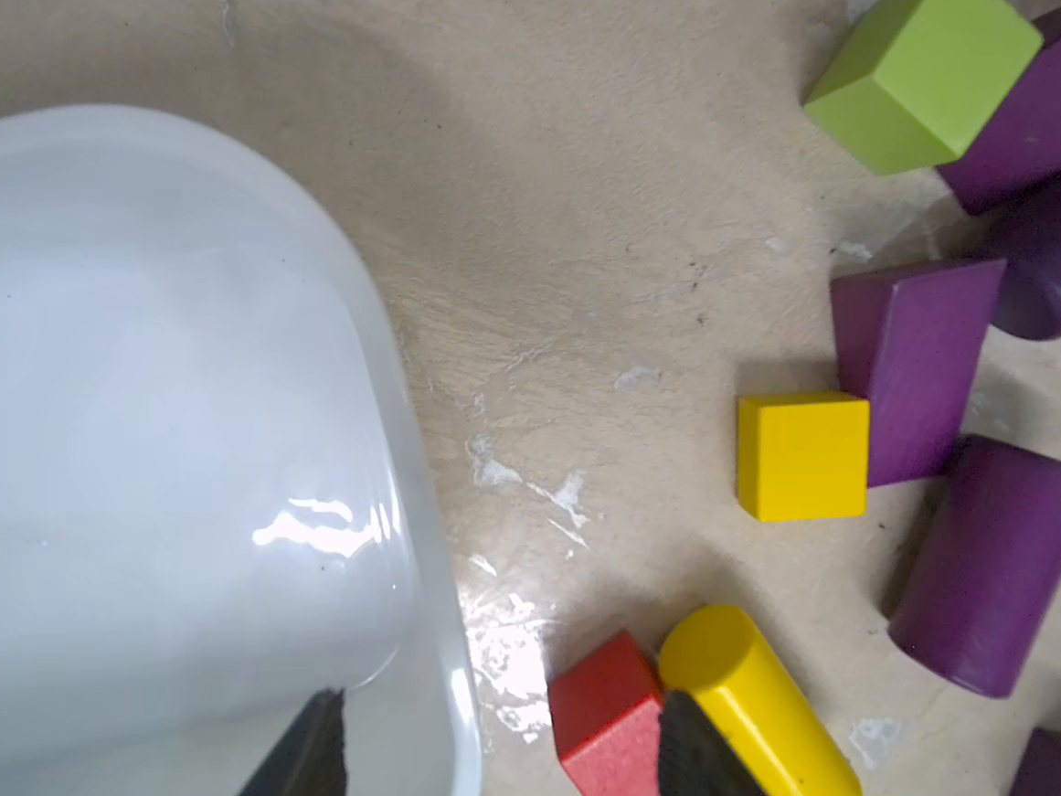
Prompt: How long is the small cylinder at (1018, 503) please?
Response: 0.059 metres

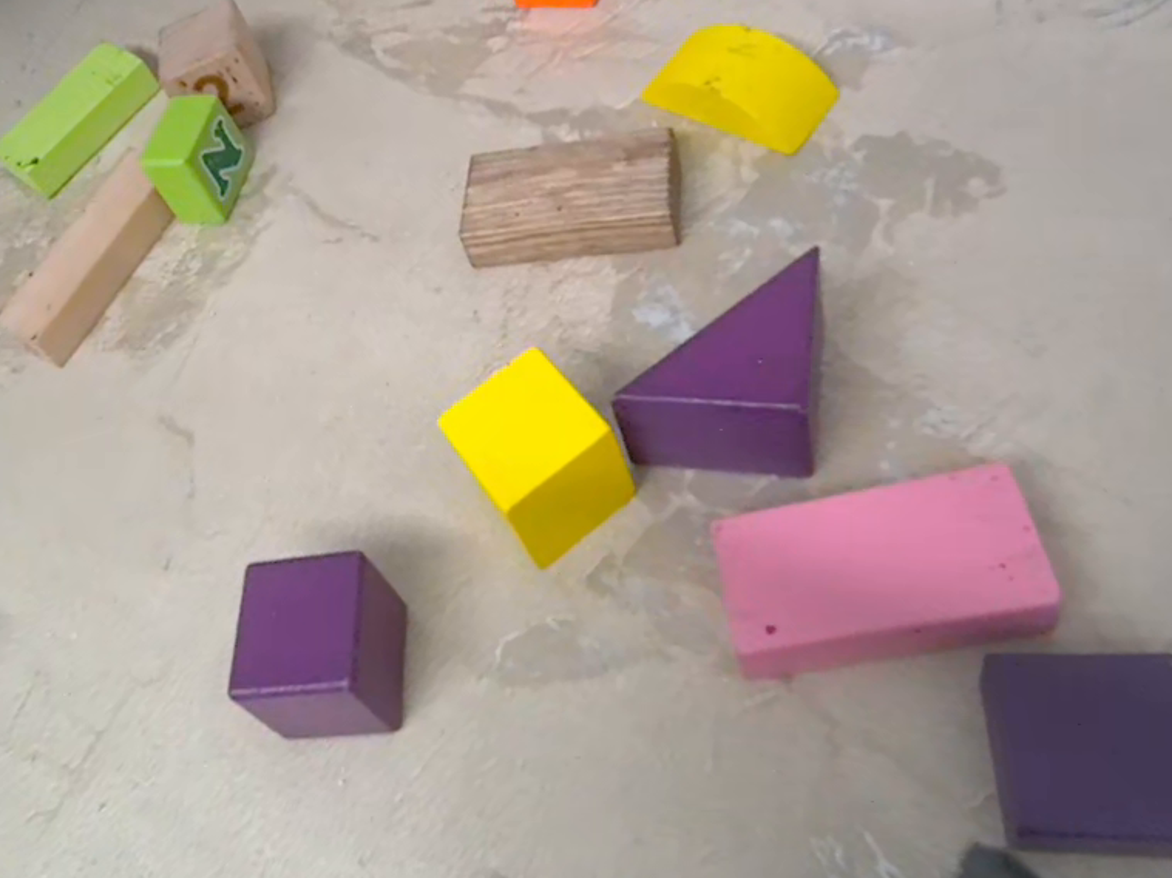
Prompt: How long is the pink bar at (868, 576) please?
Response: 0.061 metres

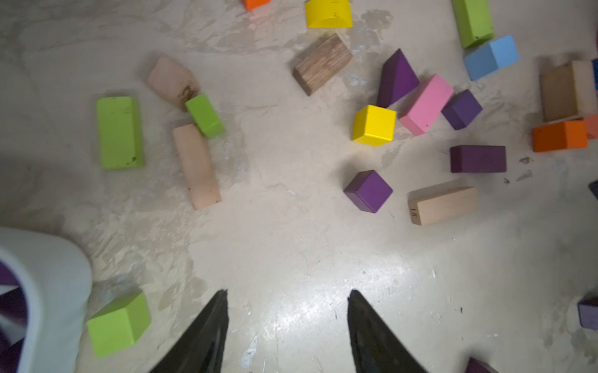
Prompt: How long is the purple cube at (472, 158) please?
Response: 0.063 metres

